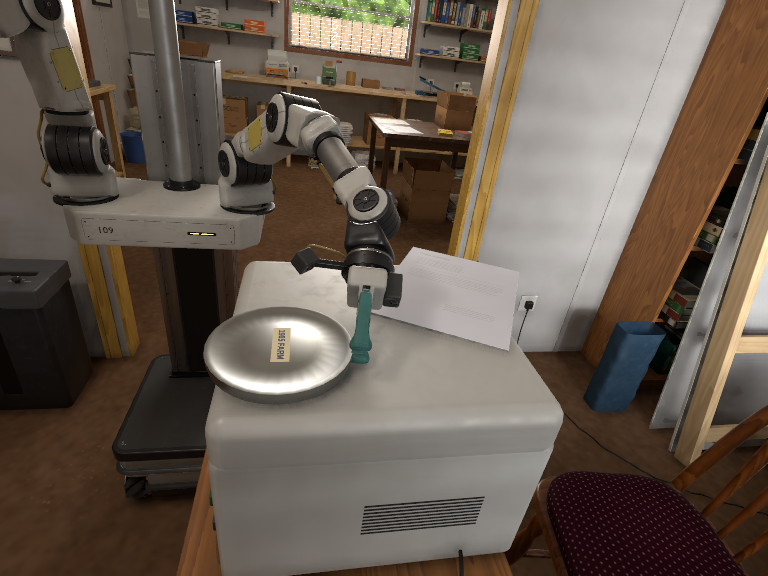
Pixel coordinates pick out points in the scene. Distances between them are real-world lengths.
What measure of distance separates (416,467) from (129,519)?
1197 mm

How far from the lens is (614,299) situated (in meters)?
2.077

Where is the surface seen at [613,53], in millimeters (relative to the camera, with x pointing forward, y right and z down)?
(1589, 846, -864)

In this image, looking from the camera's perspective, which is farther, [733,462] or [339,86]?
[339,86]

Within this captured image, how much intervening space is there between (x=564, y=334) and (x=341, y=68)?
14.051 ft

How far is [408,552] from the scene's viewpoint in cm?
60.5

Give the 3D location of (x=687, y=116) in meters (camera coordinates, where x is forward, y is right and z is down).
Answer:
(1.703, 1.199, -0.677)

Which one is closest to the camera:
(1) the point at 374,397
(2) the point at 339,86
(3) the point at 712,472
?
(1) the point at 374,397

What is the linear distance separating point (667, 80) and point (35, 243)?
8.107ft

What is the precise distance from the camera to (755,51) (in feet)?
4.763

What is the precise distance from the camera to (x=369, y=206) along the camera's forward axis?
0.571 meters

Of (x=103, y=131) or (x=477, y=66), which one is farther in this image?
(x=477, y=66)

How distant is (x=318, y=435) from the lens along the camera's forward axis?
46.2 centimetres

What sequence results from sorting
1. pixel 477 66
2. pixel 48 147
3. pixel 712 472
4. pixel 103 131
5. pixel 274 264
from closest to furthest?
pixel 274 264, pixel 48 147, pixel 712 472, pixel 103 131, pixel 477 66

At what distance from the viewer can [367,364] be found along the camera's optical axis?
0.548 metres

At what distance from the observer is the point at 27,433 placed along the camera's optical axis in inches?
58.79

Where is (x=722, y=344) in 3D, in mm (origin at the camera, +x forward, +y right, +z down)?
(1546, 1214, 203)

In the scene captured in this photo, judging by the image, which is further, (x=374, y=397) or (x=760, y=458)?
(x=760, y=458)

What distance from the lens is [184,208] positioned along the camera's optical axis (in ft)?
3.280

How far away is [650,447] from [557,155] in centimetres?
125.3

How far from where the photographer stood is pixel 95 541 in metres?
1.214

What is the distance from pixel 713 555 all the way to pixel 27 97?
2.169 meters

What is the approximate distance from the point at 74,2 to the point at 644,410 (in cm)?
501.5
